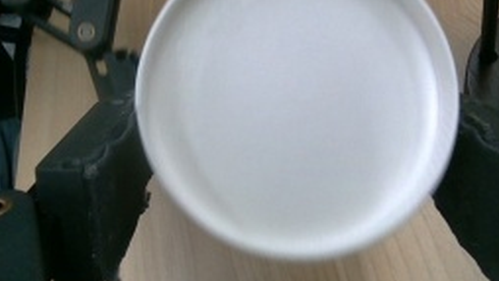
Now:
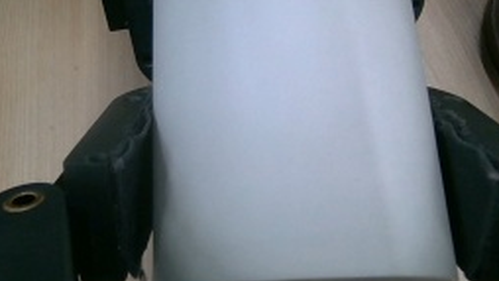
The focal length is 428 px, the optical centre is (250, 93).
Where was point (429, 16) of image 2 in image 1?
hidden
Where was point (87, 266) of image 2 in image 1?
on the gripper
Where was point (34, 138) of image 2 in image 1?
hidden
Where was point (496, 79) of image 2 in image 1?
hidden
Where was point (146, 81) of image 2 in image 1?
hidden
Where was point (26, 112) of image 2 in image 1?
hidden
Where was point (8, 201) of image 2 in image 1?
on the gripper
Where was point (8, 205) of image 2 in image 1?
on the gripper
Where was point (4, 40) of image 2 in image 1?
hidden
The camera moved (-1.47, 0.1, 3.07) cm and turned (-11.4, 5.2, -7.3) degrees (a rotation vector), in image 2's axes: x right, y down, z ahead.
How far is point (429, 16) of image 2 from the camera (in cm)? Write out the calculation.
In image 1: hidden, so can't triangulate
Depth ≈ 20.3 cm
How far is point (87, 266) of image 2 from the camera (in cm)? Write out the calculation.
In image 1: it moves with the camera, so can't triangulate
Depth ≈ 7.0 cm
